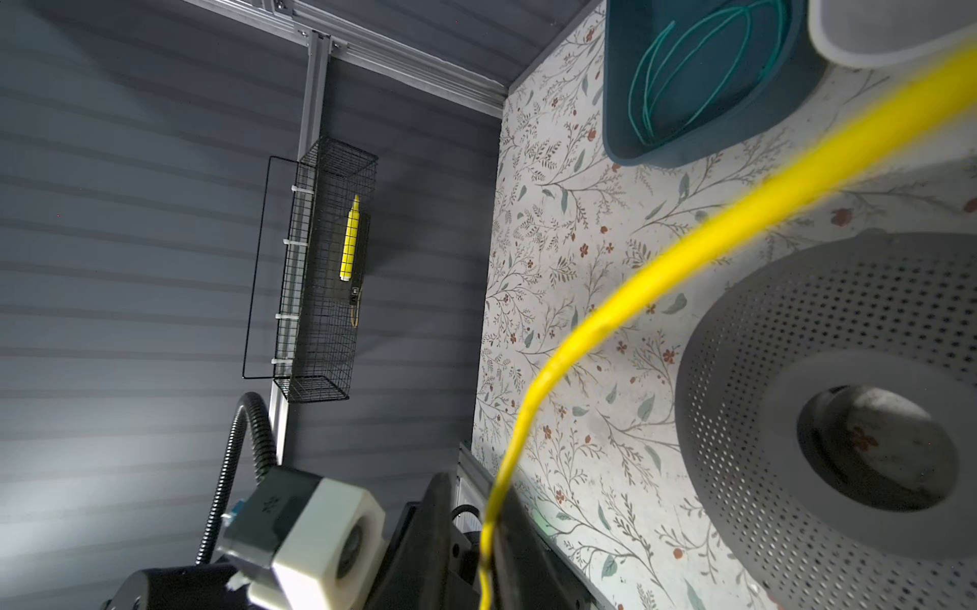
Operator: Horizontally speaking, does the blue bin @ x=751, y=104 need to move left or right to be in the middle of the image?
Robot: Left
Operator: In the frame, is the grey spool @ x=853, y=314 left or right of the gripper jaws?
Robot: Right
Operator: After the gripper moves 300 millimeters in its pointing direction, are the fingertips beyond the point level with the blue bin @ x=751, y=104?
Robot: Yes
